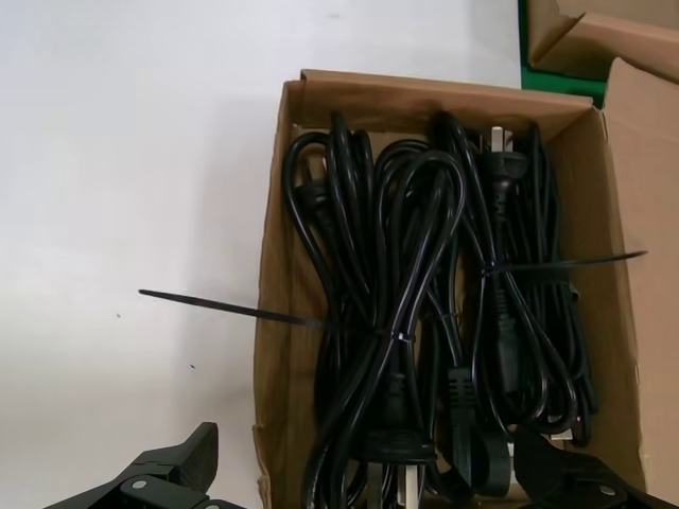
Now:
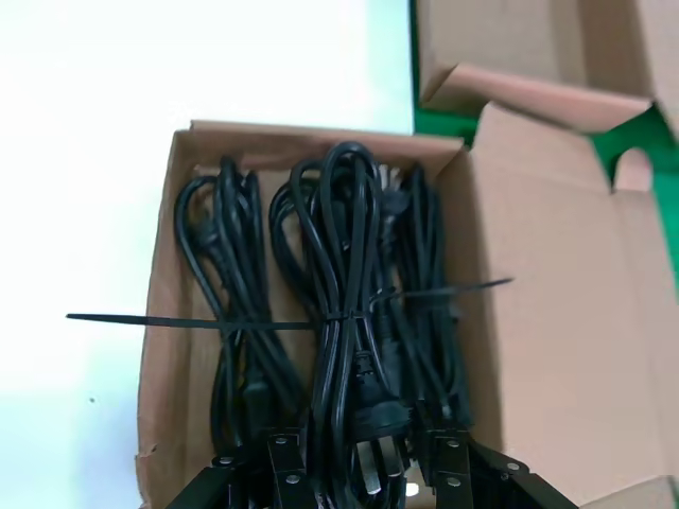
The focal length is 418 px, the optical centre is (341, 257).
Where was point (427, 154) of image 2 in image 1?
[551, 112]
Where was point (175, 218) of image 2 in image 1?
[283, 177]
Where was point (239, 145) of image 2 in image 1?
[350, 100]
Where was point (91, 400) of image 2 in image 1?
[191, 366]
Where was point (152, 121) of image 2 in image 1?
[248, 78]
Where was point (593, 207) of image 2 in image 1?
out of view
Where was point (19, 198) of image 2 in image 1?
[118, 157]
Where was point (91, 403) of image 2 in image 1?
[192, 368]
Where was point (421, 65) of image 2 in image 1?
[534, 18]
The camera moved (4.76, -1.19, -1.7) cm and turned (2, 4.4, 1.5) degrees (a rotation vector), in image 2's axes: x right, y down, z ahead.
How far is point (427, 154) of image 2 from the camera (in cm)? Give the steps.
Match in image 1: (551, 112)
Lens distortion: small
Corrected for the turn = (551, 112) rotated by (-2, -4.4, -1.5) degrees = (507, 128)
Shift in x = 507 - 427 = 80 px
Pixels from centre = 507 - 341 = 166 px
Depth = (focal length * move right - pixels from centre * move ahead) / shift = (418 * 4.76 - 166 * (-1.7)) / 80 = (1989.68 - (-282.2)) / 80 = 2271.88 / 80 = 28.4 cm
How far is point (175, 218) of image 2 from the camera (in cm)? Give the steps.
Match in image 1: (283, 177)
Lens distortion: small
Corrected for the turn = (283, 177) rotated by (-2, -4.4, -1.5) degrees = (248, 193)
Shift in x = 248 - 175 = 73 px
Pixels from centre = 248 - 341 = -93 px
Depth = (focal length * move right - pixels from centre * move ahead) / shift = (418 * 4.76 - (-93) * (-1.7)) / 73 = (1989.68 - 158.1) / 73 = 1831.58 / 73 = 25.1 cm
